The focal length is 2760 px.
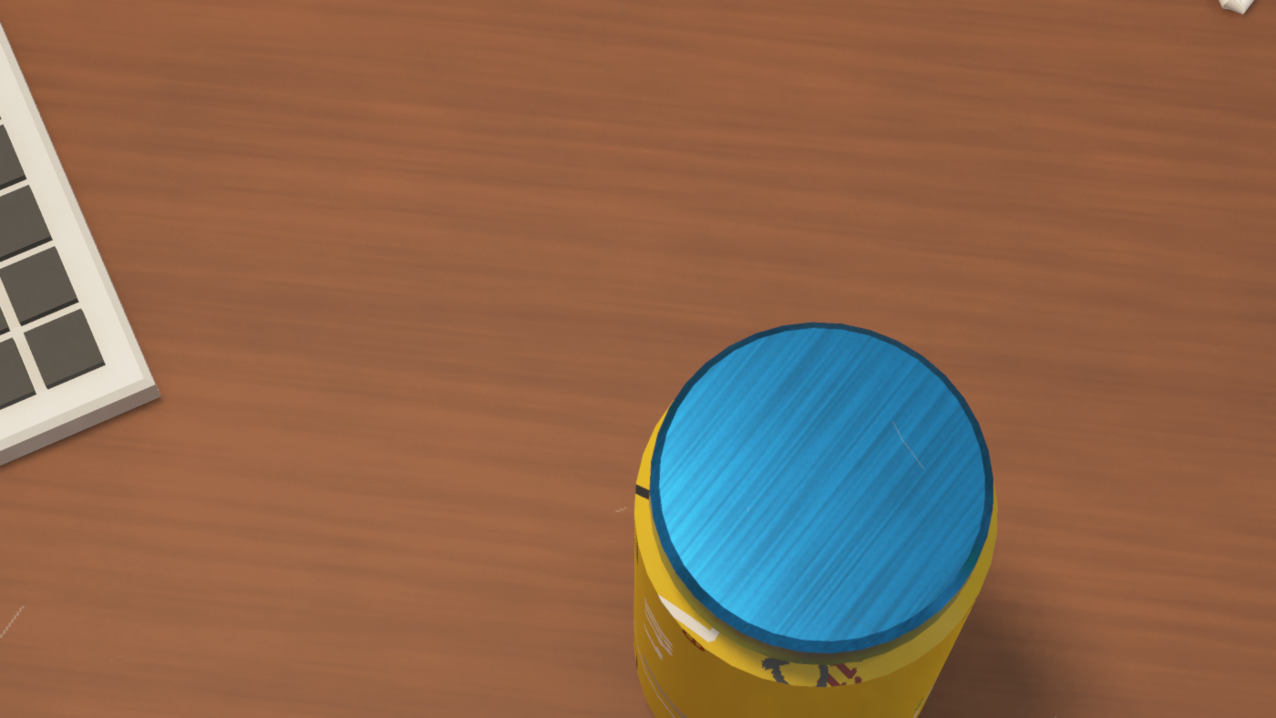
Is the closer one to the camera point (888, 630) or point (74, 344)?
point (888, 630)

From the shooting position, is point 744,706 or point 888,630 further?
point 744,706

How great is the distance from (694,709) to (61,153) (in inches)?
9.65

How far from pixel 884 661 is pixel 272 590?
202 millimetres

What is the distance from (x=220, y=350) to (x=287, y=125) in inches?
2.61

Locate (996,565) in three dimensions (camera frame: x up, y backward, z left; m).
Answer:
(-0.053, -0.709, -0.092)

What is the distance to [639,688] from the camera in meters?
0.698

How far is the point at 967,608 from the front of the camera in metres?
0.571

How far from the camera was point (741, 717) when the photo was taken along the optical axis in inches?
24.02

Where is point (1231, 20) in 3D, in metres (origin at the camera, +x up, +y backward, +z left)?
(0.093, -0.759, -0.163)

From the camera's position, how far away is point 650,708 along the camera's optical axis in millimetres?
697

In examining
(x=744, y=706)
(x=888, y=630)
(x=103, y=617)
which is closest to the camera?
(x=888, y=630)

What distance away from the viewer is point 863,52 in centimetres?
75.5

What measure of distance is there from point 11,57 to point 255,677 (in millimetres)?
181

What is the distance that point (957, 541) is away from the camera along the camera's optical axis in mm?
555

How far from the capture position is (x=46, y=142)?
0.732m

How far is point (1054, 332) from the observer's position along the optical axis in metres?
0.729
